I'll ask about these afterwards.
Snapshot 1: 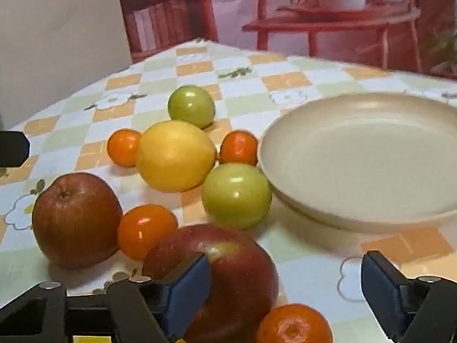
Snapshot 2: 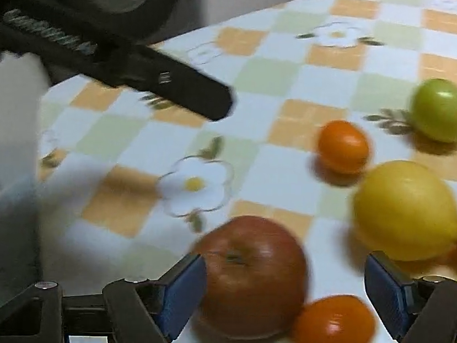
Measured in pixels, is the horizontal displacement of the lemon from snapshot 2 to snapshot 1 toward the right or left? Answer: left
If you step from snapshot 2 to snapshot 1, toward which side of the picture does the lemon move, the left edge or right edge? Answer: left edge
